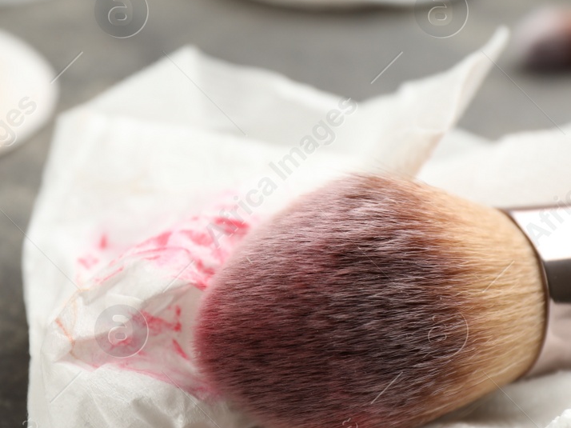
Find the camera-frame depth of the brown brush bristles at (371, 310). 8.9 inches
